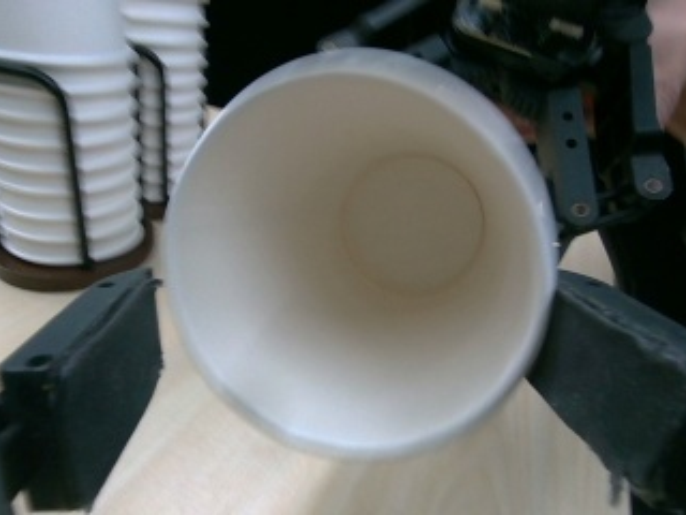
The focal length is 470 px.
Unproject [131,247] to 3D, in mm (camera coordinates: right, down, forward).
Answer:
(-140, -6, 298)

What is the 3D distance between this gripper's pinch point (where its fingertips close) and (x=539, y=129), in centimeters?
9.5

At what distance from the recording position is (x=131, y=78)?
0.260 m

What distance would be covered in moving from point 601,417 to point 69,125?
0.254 metres

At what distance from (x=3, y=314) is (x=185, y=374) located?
0.375ft

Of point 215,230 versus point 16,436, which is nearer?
point 16,436

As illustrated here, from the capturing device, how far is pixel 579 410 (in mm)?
81

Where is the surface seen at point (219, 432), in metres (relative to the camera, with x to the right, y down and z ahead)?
(-0.057, 0.080, 0.209)

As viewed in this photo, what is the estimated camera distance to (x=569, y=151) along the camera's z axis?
14.5 cm

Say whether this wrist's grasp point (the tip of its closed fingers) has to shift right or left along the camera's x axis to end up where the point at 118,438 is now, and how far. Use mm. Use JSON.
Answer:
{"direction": "left", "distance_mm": 39}

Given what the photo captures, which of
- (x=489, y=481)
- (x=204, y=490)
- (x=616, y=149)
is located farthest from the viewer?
(x=489, y=481)

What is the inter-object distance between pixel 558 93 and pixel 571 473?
6.79 inches

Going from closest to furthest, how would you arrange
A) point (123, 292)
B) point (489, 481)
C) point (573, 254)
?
point (123, 292)
point (489, 481)
point (573, 254)

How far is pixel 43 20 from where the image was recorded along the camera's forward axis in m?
0.210

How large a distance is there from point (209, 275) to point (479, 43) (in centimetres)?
12.8

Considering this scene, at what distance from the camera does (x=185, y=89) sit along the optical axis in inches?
12.99

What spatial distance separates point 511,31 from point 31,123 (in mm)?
227

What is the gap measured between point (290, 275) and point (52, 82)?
0.183 meters

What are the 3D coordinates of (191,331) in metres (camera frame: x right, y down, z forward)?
(-0.032, 0.015, 0.095)

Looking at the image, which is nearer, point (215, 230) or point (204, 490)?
point (215, 230)

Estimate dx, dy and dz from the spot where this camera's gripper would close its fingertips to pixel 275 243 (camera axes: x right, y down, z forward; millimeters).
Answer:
(-18, -11, 1)

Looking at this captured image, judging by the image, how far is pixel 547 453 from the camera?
23.2 cm

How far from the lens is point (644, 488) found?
69mm

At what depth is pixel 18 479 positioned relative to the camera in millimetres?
59

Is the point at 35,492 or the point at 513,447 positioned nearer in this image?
the point at 35,492

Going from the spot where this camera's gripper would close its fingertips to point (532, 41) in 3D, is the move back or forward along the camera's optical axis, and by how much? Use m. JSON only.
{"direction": "forward", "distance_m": 0.045}

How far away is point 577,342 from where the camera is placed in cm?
8.2
